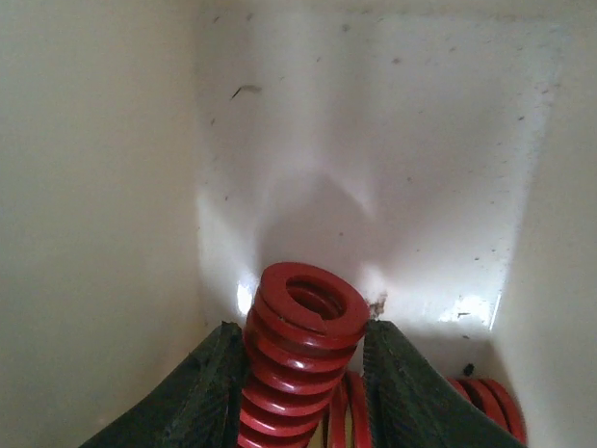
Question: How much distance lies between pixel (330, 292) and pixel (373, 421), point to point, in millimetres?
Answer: 42 mm

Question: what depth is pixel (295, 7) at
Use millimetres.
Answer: 94 mm

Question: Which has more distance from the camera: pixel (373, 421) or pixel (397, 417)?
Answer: pixel (373, 421)

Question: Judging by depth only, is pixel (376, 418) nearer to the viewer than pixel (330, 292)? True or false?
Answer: true

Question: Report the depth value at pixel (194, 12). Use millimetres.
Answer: 96 mm

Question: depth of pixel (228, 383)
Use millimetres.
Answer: 78 mm

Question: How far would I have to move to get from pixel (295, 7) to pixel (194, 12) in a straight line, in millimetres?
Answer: 26 mm

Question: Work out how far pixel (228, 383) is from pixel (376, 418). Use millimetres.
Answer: 33 mm

